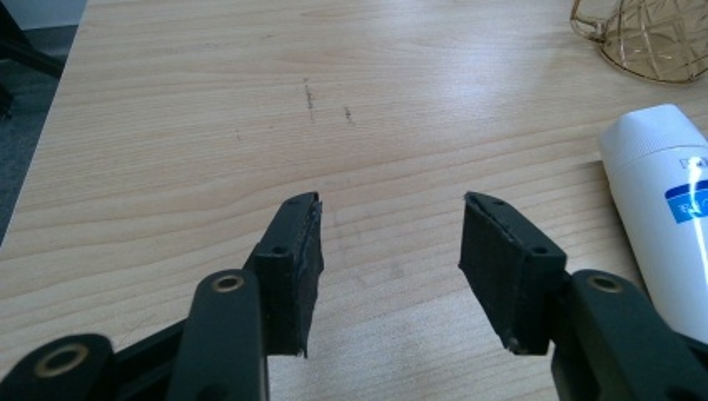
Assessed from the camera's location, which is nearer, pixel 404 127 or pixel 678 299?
pixel 678 299

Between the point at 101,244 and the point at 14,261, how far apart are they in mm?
35

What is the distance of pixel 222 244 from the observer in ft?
0.540

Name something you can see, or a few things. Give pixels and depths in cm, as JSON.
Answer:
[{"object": "tube", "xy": [667, 201], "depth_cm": 14.5}]

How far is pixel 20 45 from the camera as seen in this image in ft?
3.330

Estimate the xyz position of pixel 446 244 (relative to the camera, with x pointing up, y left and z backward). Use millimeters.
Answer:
(-20, -42, -166)

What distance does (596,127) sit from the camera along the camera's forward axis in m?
0.212

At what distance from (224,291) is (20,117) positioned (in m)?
1.468

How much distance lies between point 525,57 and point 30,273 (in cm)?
30.6

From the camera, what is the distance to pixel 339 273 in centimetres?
15.7

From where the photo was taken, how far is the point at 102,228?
0.554 ft

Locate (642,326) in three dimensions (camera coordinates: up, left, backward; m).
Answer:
(-0.020, -0.045, -0.057)

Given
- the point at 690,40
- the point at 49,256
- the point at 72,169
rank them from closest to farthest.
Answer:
the point at 49,256, the point at 72,169, the point at 690,40

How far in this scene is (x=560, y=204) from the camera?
17.9cm

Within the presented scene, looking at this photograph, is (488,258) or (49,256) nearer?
(488,258)

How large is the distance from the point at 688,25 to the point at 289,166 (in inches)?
9.68

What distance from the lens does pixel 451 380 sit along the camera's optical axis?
13.3 centimetres

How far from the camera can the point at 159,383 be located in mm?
61
